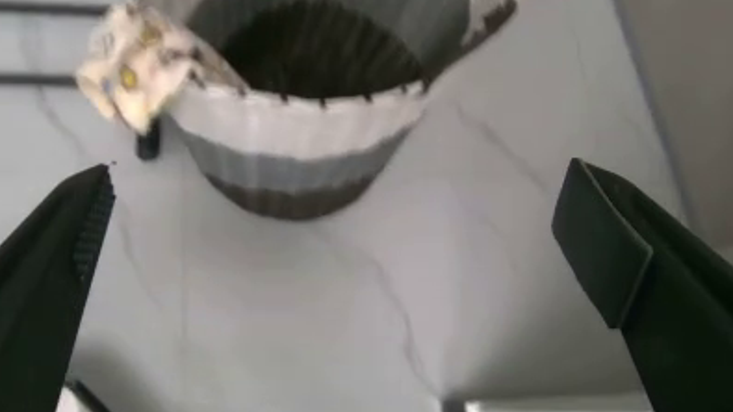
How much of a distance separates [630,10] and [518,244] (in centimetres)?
61.0

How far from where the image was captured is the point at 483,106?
1199 millimetres

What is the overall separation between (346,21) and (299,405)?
2.074 feet

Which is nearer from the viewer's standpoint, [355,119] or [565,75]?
[355,119]

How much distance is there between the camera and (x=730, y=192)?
3.899 feet

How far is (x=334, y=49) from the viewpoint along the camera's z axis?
1.04 metres

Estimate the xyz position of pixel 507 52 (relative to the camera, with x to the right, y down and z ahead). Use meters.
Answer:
(0.280, -0.310, 1.253)

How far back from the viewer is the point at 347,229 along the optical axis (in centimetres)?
104.9

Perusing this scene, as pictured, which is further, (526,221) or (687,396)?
(526,221)

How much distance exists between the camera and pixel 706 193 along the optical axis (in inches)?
48.53

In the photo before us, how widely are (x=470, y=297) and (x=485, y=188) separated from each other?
0.21 meters

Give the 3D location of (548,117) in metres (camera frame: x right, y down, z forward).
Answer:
(0.353, -0.174, 1.235)

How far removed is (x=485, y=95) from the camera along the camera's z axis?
120.6 cm

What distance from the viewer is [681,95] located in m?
1.27

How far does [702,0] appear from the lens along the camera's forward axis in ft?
3.99

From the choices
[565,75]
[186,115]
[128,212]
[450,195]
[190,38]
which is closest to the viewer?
[190,38]

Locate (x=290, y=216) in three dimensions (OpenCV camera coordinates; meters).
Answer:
(-0.128, 0.017, 0.990)

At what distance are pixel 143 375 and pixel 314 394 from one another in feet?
0.88

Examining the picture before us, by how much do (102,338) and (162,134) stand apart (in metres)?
0.35

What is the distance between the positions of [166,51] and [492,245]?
2.420 feet

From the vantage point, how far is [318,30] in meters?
1.02

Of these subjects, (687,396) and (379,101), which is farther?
(379,101)

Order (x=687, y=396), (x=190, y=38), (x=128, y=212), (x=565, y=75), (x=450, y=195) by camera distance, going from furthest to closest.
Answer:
(x=565, y=75) → (x=450, y=195) → (x=128, y=212) → (x=190, y=38) → (x=687, y=396)
